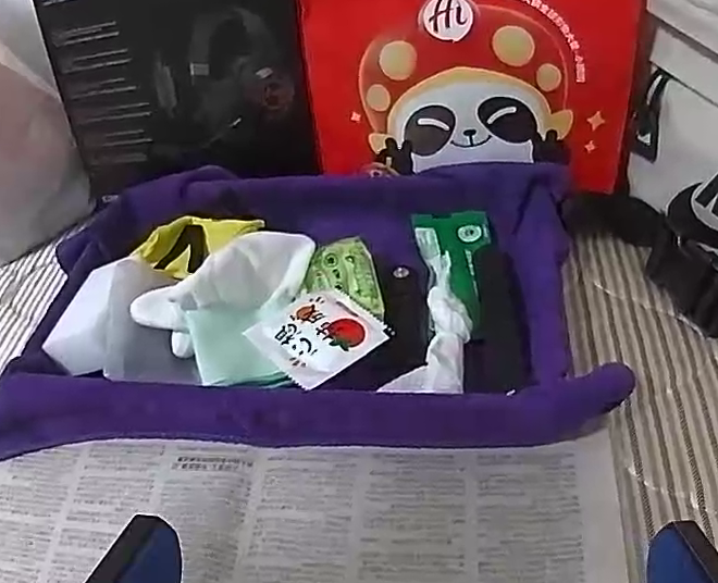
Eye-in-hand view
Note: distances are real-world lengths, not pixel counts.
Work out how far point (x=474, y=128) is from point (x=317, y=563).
Roughly 31.2 cm in a straight line.
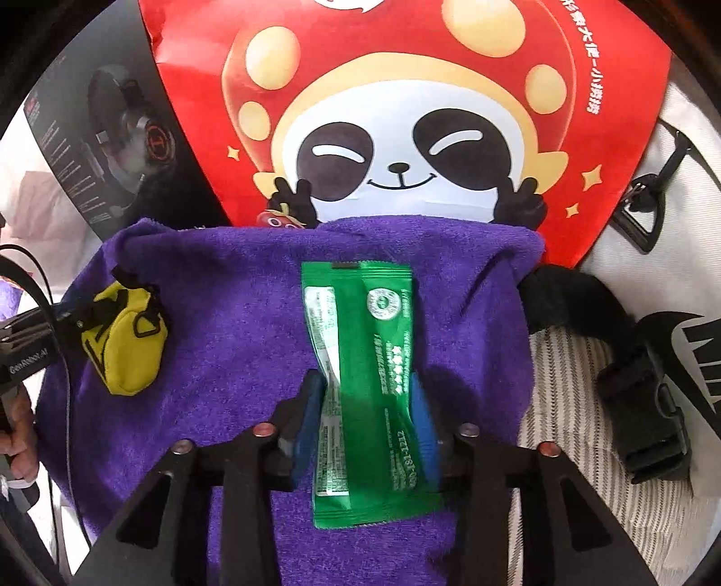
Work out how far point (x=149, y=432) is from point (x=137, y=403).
Roughly 2.3 cm in a straight line.
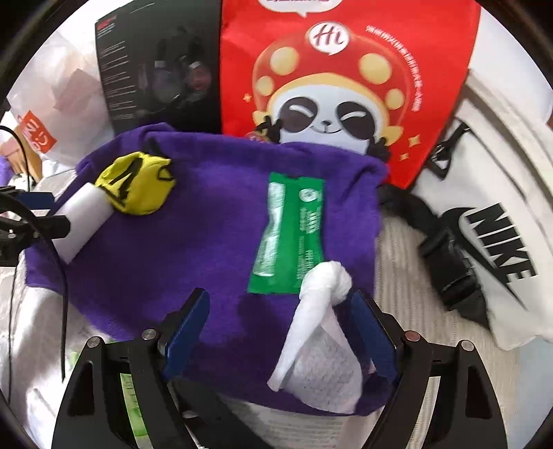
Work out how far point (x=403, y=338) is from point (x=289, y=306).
Roughly 8.8 cm in a straight line.
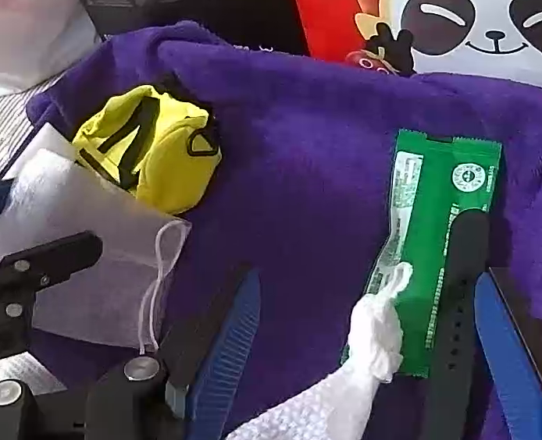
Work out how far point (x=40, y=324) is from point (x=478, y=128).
Roughly 24.9 cm in a straight line.
